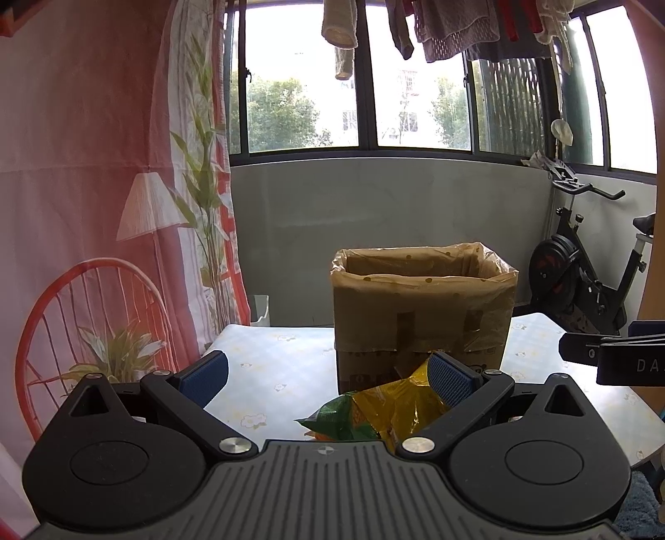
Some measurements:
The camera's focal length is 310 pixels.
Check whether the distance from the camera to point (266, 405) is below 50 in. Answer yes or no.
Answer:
Yes
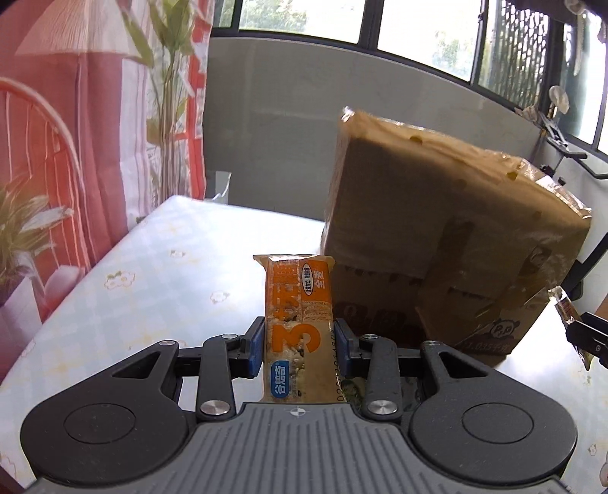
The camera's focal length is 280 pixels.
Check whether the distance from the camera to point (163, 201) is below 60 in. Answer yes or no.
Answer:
Yes
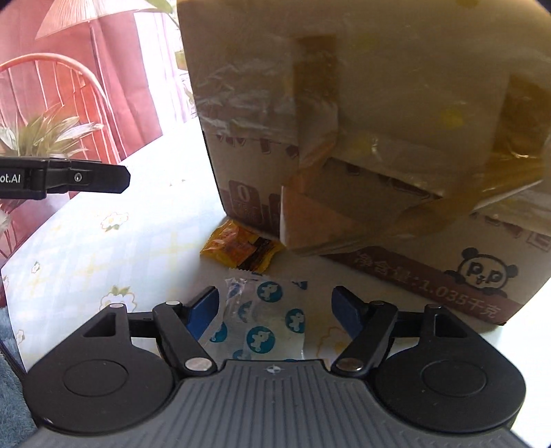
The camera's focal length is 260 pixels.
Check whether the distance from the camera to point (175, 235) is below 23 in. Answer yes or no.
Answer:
Yes
